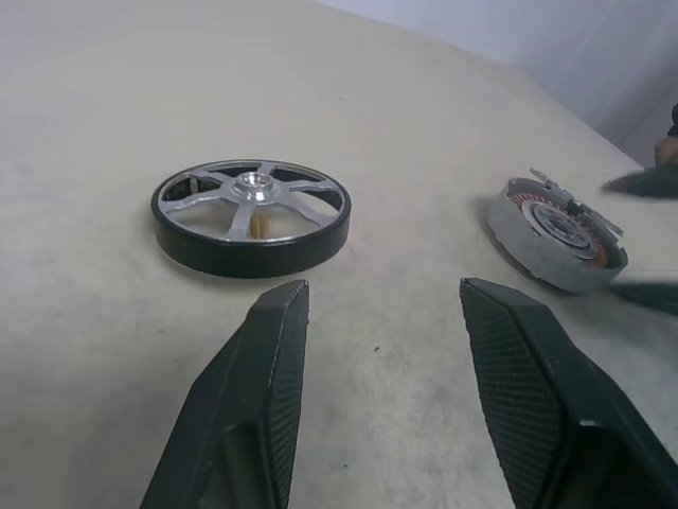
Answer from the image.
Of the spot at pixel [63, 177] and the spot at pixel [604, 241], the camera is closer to the spot at pixel [63, 177].
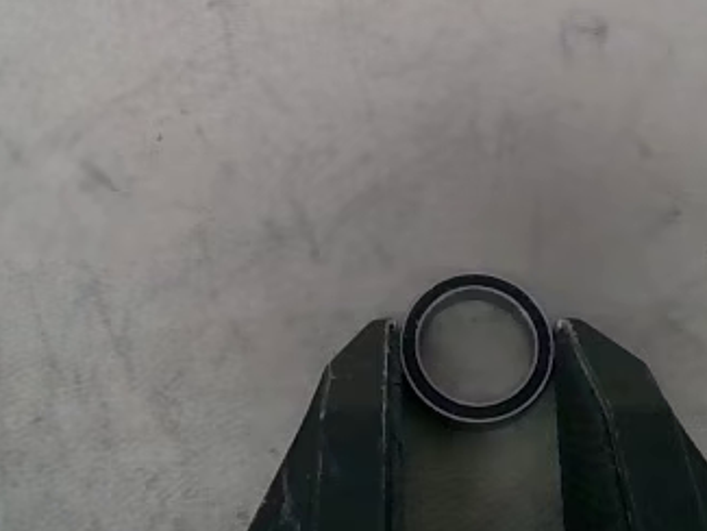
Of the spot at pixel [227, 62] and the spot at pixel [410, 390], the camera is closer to the spot at pixel [410, 390].
